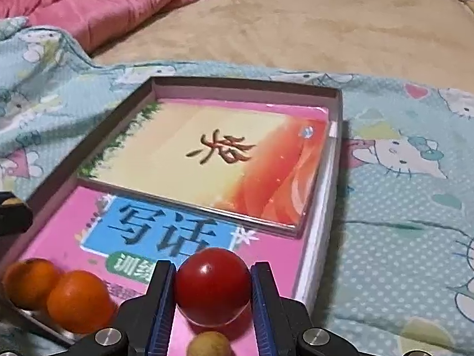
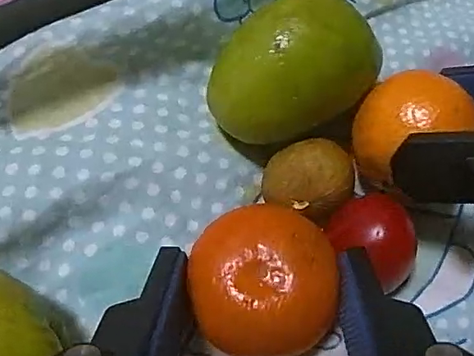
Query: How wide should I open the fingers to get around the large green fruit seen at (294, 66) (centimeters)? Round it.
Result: About 5 cm
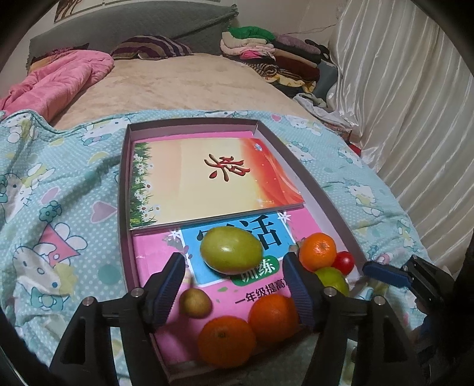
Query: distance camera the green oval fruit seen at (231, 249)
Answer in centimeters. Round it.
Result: About 13 cm
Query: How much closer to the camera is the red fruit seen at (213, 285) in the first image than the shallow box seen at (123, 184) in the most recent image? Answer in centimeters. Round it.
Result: 5 cm
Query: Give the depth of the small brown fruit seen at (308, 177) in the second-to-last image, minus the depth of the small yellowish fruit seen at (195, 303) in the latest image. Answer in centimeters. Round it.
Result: 2 cm
